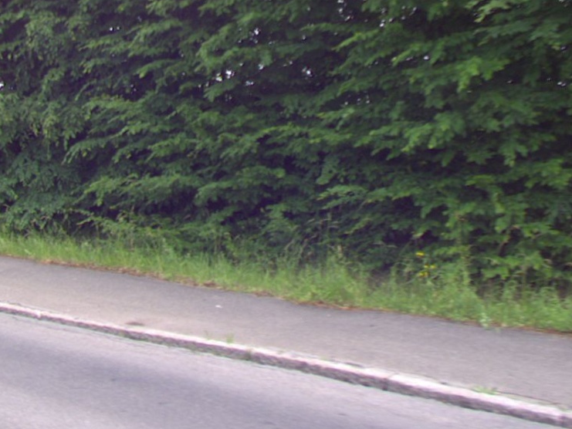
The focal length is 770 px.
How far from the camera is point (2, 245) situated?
10126mm

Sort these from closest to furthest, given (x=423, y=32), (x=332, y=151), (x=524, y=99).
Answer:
(x=524, y=99), (x=423, y=32), (x=332, y=151)

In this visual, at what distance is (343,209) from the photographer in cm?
1047

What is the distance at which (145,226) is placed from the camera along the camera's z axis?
11303 millimetres

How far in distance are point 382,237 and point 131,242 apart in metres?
3.82

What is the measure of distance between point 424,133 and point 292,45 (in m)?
1.89

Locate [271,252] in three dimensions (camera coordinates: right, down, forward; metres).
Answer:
(-0.21, 0.46, 9.97)

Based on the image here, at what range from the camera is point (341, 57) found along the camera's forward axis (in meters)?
10.5

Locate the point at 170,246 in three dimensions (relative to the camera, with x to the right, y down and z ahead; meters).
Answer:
(-1.54, 0.43, 10.38)

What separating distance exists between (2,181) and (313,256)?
5.20 metres

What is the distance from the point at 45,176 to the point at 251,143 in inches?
152

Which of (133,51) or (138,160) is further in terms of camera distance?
(138,160)

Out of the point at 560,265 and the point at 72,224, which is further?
the point at 72,224

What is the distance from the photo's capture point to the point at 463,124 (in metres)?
8.38

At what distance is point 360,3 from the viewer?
9.67 meters

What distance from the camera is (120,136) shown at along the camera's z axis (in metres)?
10.9

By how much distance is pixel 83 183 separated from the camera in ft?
39.3

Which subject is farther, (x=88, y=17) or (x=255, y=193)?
(x=88, y=17)

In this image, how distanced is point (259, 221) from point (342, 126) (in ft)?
5.45

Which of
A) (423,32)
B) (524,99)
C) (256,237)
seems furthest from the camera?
(256,237)

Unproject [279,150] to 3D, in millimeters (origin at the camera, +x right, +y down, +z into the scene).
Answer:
(-88, -812, 10185)

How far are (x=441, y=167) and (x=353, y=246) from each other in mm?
1421

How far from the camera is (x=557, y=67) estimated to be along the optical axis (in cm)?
864
